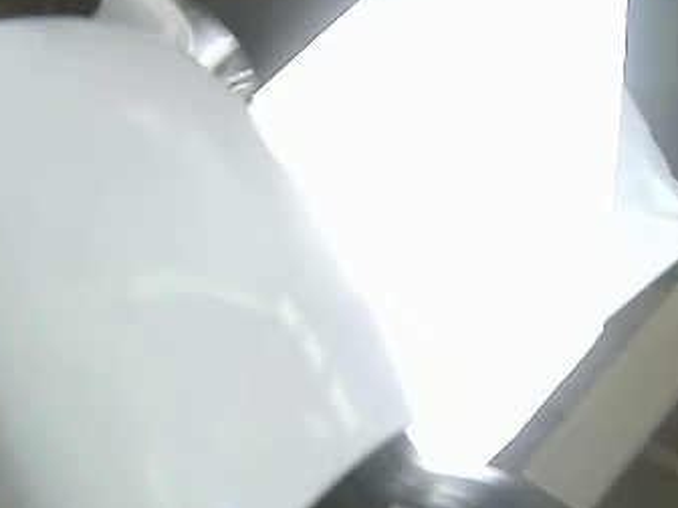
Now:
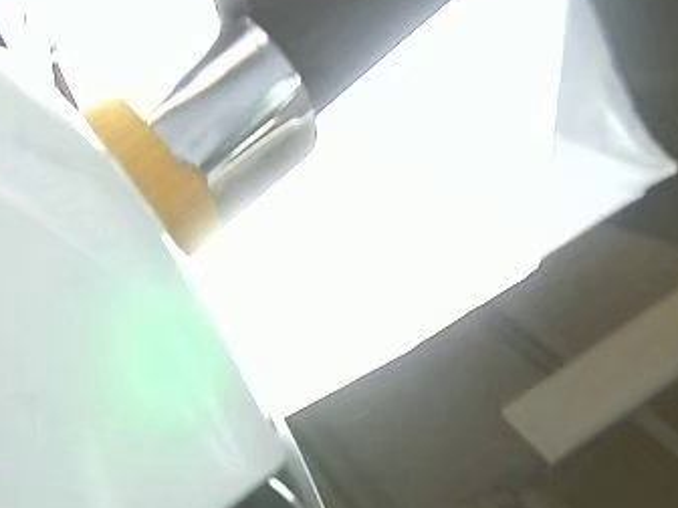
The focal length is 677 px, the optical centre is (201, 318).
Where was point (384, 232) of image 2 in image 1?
[487, 331]
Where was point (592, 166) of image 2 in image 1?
[647, 230]
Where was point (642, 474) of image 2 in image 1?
[668, 506]
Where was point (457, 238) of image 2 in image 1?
[546, 322]
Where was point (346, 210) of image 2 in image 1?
[456, 317]
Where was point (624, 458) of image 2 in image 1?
[646, 494]
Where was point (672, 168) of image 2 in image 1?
out of view
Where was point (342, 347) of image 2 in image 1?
[453, 452]
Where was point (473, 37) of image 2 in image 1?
[554, 135]
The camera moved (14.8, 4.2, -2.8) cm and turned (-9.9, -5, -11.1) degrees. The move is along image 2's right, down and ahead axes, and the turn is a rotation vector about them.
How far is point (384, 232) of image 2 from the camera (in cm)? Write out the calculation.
In image 1: (487, 331)
Lens distortion: small
Without the rotation = (487, 331) rotated by (9.9, 5, 11.1) degrees = (564, 276)
Disparity in x = 564 - 384 = 180 px
Pixels from centre = 564 - 201 = 363 px
Depth = (focal length · move right - pixels from centre · move ahead) / disparity = (677 · 14.8 - 363 · (-2.8)) / 180 = (10019.6 - (-1016.4)) / 180 = 11036 / 180 = 61.3 cm
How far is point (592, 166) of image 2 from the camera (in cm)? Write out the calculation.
In image 1: (647, 230)
Lens distortion: too large to triangulate
Estimated depth ≈ 62.6 cm
